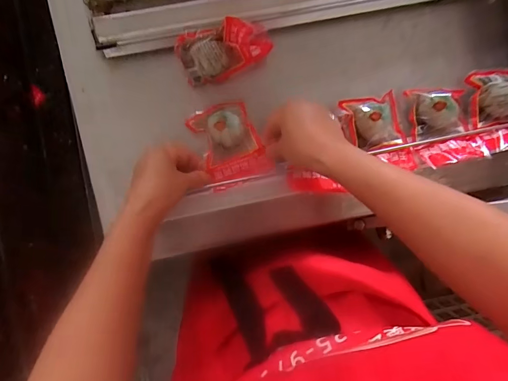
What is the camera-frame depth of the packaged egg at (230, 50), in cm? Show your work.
Edge pixels: (183, 68), (265, 29)
Real size parallel to the image plane: about 11.7 cm
Size in pixels = sqrt((265 - 183)^2 + (68 - 29)^2) = 91 px
Focal length: about 340 px
Distance = focal length * real size / size in pixels = 340 * 11.7 / 91 = 43.7 cm
